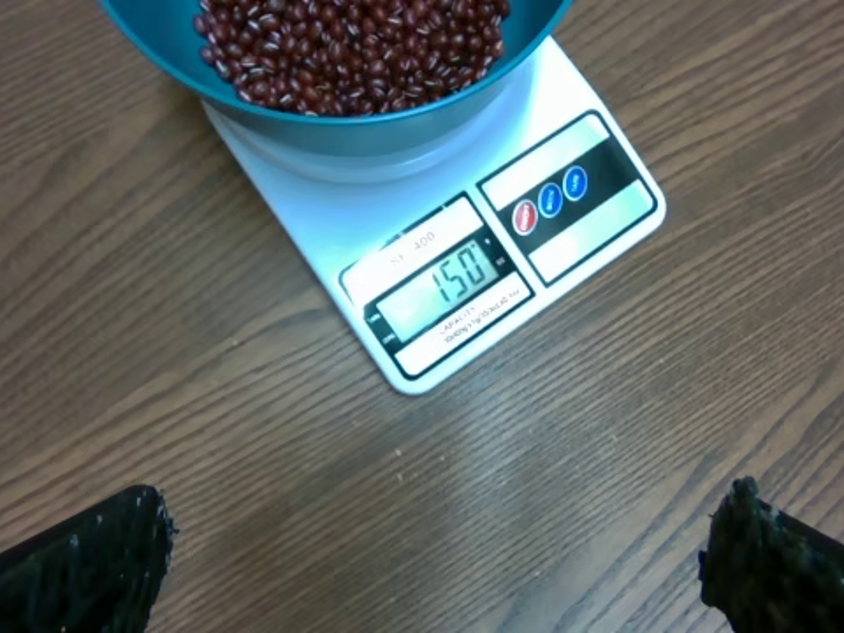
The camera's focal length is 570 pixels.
Q1. In 3D, how far are the fingertips from the scale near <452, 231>? Report lengths in millimetres.
A1. 169

Q2. Can you confirm the jaws are lined up with the display near <465, 271> to within 50 millimeters?
A2. yes

Q3. What's the approach-axis offset to the display near <465, 271> from the fingertips? Report lengths in millimetres.
A3. 161

